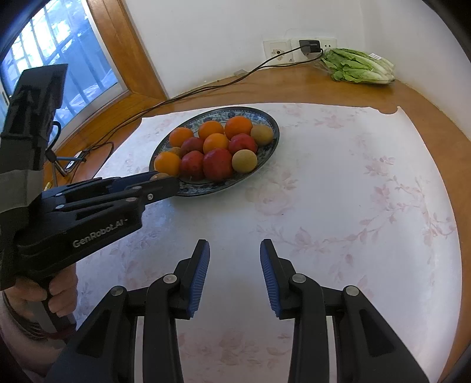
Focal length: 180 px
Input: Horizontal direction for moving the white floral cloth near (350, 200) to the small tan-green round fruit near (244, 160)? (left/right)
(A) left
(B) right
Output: A
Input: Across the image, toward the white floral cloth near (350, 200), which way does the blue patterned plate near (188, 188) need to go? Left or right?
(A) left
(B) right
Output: B
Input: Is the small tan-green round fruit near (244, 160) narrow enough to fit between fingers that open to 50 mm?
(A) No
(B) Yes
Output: B
